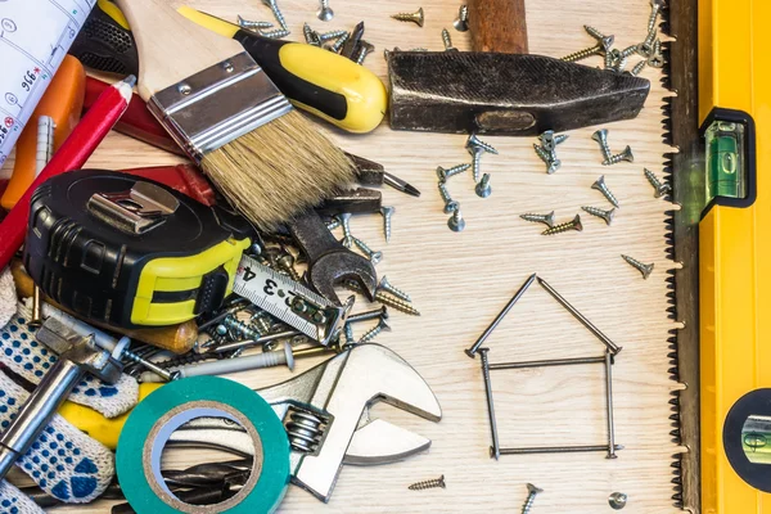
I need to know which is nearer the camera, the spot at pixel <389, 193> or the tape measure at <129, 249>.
the tape measure at <129, 249>
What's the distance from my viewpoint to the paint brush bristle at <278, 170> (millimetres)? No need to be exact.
474 millimeters
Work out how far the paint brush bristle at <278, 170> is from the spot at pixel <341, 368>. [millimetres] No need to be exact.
83 millimeters
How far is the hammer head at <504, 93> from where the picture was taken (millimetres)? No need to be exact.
498 millimeters
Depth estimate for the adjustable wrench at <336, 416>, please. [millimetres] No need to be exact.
471 millimeters
